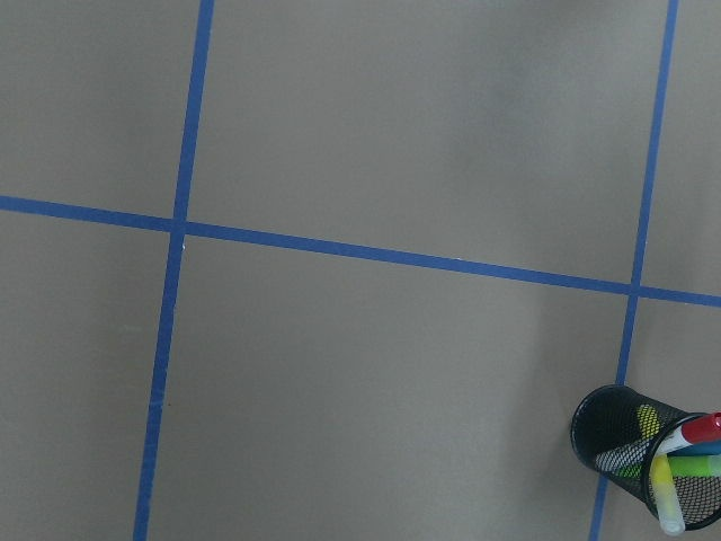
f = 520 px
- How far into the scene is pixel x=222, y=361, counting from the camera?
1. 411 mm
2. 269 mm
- 1
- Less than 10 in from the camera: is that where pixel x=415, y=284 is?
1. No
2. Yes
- 1
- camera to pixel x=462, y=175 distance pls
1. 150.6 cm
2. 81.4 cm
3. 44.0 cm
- 3
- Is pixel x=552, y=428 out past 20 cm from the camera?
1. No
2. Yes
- 2
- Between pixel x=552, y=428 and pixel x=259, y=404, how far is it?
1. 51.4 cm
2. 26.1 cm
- 2
